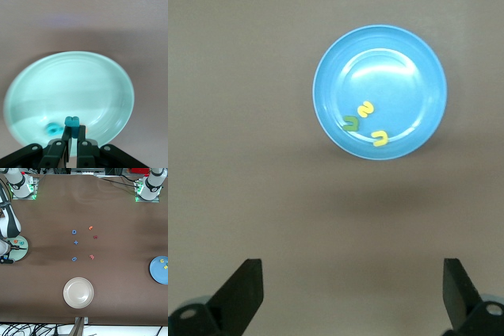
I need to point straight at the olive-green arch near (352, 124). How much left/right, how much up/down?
23 mm left and 74 mm up
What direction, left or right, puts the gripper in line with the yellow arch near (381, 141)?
right
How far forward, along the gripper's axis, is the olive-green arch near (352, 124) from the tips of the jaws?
323 mm
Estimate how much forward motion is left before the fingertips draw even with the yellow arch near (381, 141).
320 mm
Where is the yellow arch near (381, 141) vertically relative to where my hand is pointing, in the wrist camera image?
46 mm up
